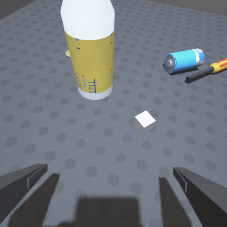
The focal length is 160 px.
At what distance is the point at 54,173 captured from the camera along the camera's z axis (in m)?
0.18

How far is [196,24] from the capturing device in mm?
397

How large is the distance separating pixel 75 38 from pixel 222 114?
0.23 metres

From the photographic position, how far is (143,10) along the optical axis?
436 mm

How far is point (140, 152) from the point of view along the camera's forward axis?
0.627ft

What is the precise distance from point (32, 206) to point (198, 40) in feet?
1.40

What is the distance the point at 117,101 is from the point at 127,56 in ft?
0.39

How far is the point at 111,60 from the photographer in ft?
0.66

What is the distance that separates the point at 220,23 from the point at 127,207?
19.75 inches

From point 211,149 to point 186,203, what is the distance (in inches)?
3.04

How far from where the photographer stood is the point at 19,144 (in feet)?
0.64

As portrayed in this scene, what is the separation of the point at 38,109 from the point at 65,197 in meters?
0.12

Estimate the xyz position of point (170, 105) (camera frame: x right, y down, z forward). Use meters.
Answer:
(0.089, -0.013, 0.236)

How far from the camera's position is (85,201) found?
16.0 cm

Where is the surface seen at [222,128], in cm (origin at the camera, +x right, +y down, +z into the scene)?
(15.5, 2.2, 21.3)

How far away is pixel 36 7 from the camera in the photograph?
16.56 inches

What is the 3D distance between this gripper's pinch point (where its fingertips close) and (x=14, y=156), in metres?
0.12

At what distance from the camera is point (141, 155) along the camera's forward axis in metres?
0.19

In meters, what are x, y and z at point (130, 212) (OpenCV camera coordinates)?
(0.018, 0.099, 0.155)

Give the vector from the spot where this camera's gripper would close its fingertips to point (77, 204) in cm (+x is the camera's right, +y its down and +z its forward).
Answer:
(-3.3, 4.4, 2.5)

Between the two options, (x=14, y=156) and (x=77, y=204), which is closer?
(x=77, y=204)
